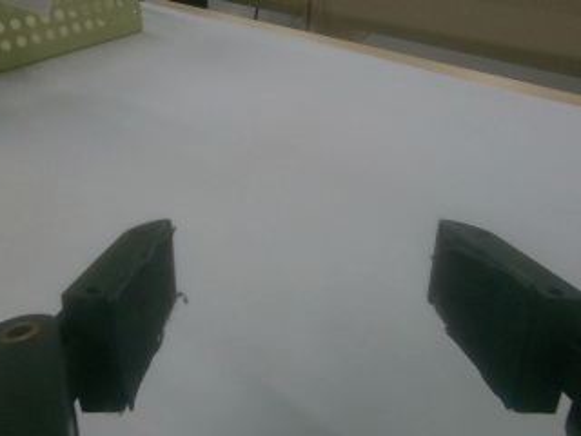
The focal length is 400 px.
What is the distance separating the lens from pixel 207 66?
0.395 m

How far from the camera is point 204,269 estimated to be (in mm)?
191

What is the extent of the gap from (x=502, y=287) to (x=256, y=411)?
0.101 metres

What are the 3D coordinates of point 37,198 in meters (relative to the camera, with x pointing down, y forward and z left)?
(-0.011, 0.224, 0.150)

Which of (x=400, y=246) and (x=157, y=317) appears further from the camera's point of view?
(x=400, y=246)

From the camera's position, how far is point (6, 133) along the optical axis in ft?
0.908

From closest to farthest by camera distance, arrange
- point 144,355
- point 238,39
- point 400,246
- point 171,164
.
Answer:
point 144,355, point 400,246, point 171,164, point 238,39

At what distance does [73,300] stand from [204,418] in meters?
0.096

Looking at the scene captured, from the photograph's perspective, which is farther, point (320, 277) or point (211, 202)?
point (211, 202)

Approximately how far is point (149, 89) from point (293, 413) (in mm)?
303

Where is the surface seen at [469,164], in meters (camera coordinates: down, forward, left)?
(-0.037, 0.280, -0.123)

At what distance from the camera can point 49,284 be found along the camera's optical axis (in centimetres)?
17.7

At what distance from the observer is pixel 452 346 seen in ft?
0.553

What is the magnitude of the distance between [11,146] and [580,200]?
1.238ft

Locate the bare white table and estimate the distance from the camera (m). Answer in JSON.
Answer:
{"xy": [293, 164], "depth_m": 0.266}

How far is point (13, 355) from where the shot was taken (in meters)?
0.055

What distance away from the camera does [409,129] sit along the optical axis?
31.4 cm

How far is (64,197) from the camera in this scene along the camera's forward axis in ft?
0.742
